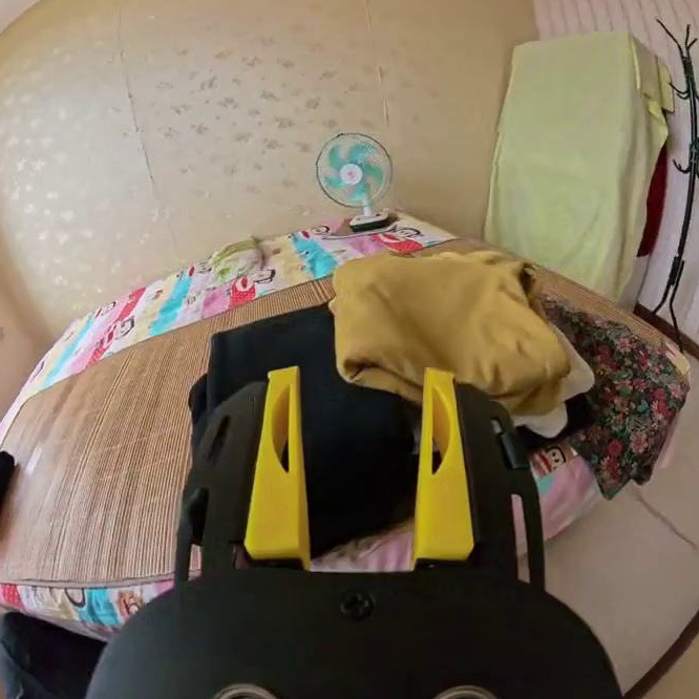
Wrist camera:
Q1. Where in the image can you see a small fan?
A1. x=356, y=173

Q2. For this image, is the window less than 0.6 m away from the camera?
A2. I can't find the window in this picture.

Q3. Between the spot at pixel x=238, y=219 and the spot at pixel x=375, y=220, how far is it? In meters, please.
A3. Approx. 0.72 m.

